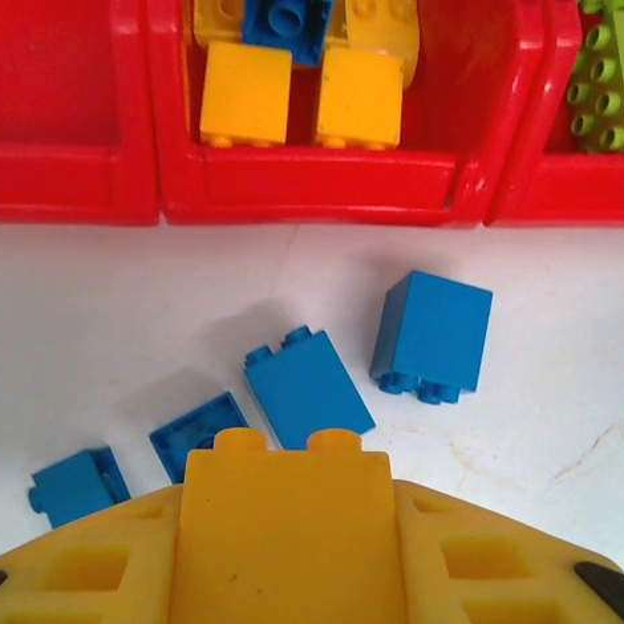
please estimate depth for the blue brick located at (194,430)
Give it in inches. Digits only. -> 7.2
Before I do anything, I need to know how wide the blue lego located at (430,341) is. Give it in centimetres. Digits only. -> 3.8
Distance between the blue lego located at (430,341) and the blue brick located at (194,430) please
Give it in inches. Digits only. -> 3.5
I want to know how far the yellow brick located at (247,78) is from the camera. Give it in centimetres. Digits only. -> 19.6
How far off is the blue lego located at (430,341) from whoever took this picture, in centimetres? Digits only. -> 18.6
